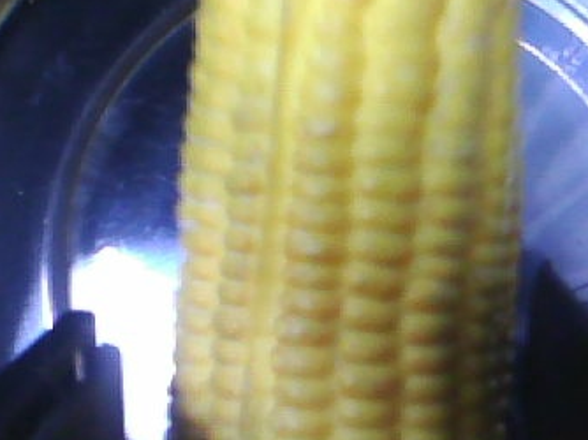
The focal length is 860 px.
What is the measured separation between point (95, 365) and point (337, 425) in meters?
0.030

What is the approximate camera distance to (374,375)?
101mm

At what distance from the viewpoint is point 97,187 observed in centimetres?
17.2

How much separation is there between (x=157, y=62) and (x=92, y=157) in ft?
0.075

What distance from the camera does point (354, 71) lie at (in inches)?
3.74

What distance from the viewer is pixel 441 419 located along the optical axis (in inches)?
4.06

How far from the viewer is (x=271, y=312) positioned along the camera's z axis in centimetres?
10.2

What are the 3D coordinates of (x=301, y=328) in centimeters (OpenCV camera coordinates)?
(0.1, 1.2, 10.1)

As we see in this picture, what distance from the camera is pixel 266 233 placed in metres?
0.102

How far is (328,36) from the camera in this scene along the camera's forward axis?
3.75 inches

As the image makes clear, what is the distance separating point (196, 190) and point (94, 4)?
0.074 m

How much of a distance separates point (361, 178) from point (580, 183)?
7.8 centimetres

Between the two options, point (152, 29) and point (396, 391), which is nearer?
point (396, 391)

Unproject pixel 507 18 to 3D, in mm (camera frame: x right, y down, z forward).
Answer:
(25, -24, 101)

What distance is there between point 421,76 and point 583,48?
0.258 ft

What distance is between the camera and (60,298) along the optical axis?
172mm

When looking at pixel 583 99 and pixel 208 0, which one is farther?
pixel 583 99

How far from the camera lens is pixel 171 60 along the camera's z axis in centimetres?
17.1

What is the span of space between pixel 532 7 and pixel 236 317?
0.094m

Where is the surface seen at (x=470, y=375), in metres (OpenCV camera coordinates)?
(0.021, 0.018, 0.105)
